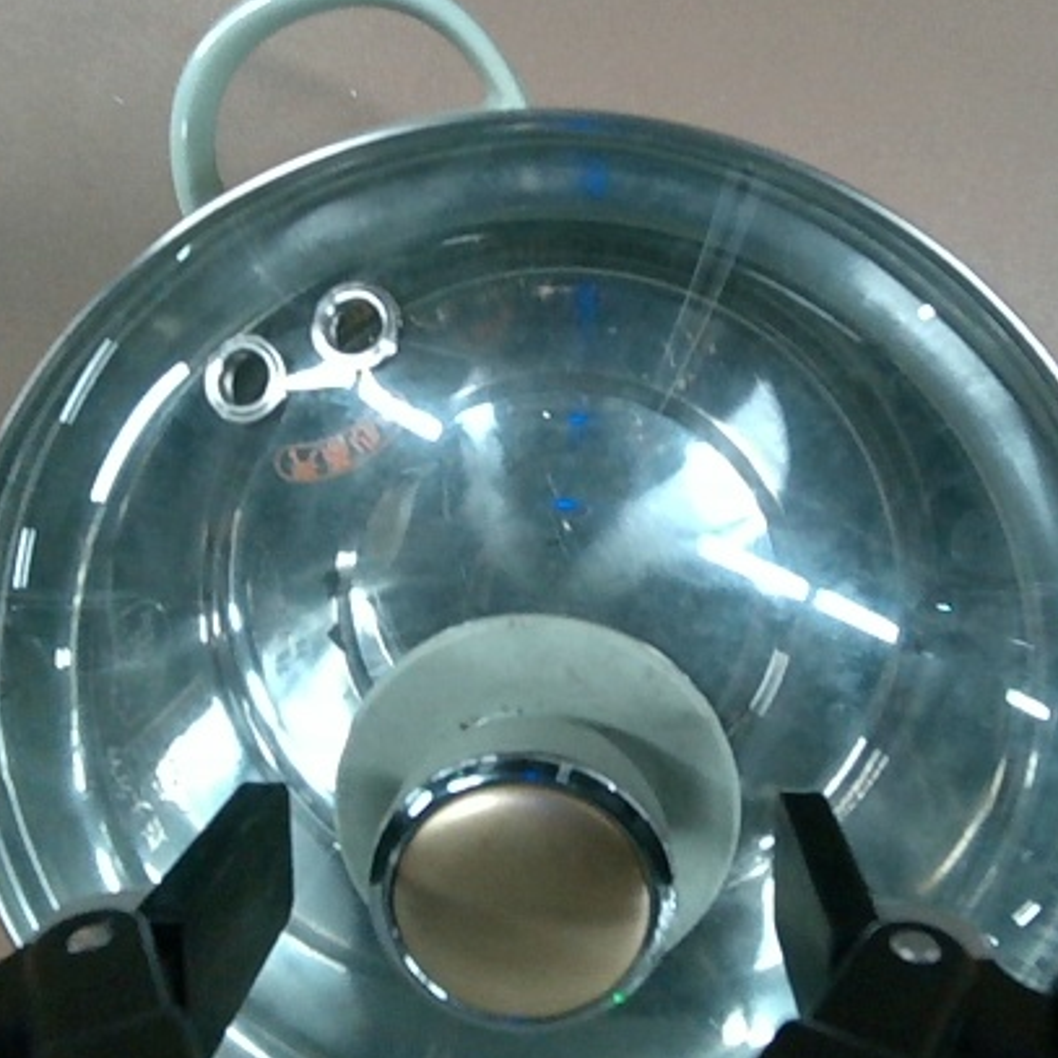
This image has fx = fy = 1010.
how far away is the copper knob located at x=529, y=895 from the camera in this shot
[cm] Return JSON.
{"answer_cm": 14.5}
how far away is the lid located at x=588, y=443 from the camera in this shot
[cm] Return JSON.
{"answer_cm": 24.3}
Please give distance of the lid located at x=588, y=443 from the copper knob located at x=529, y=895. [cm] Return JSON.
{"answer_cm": 12.0}
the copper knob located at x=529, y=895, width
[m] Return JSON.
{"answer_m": 0.038}
